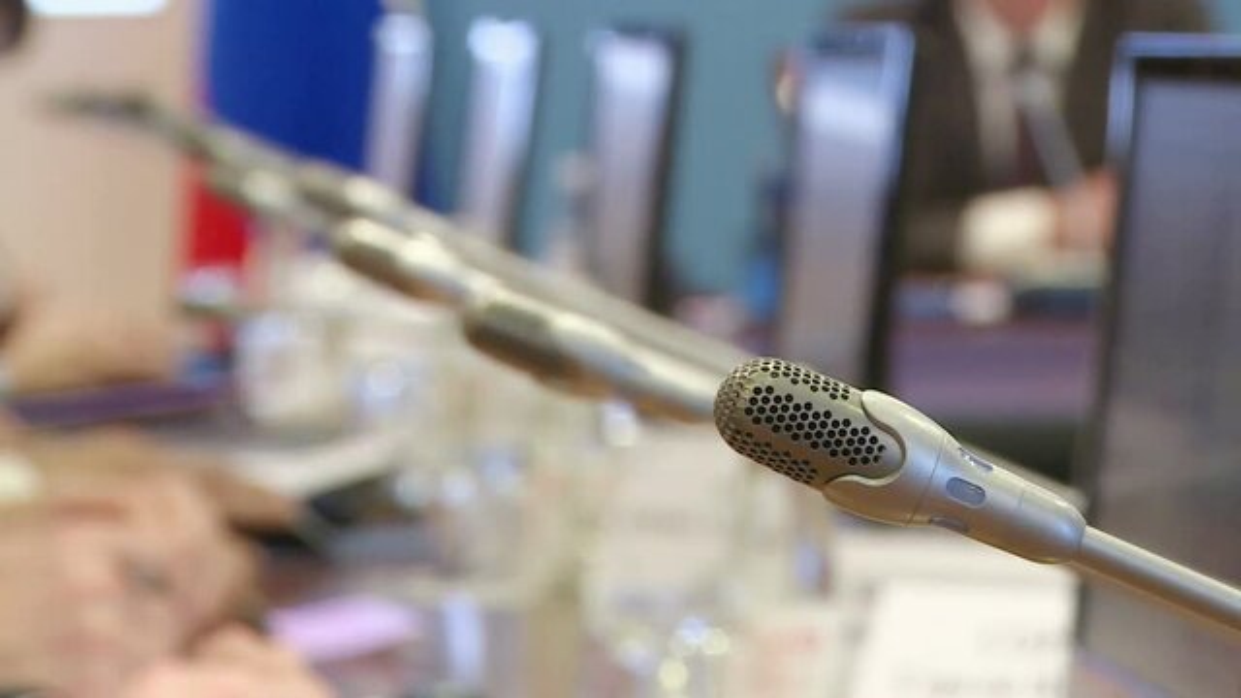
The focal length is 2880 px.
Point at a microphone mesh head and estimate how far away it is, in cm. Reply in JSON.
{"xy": [799, 423], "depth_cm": 47.3}
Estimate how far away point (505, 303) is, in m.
0.581
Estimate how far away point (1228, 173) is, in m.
0.611
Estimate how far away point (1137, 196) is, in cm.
64.6
